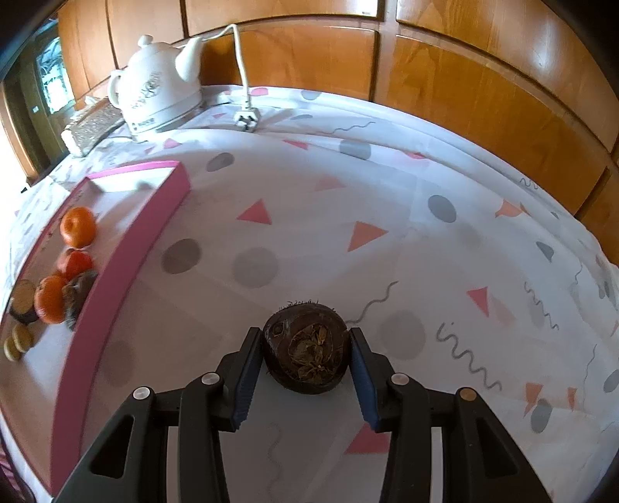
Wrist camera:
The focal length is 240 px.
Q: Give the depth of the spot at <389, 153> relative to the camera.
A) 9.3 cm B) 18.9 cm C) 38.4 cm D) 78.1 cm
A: B
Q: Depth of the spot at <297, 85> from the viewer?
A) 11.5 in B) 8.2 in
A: A
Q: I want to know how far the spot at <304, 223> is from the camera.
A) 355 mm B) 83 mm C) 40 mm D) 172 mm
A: D
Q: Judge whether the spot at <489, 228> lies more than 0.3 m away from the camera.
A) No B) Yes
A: A
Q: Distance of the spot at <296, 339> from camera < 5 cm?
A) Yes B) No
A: B
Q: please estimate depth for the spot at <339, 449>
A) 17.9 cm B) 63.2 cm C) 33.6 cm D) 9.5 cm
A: D
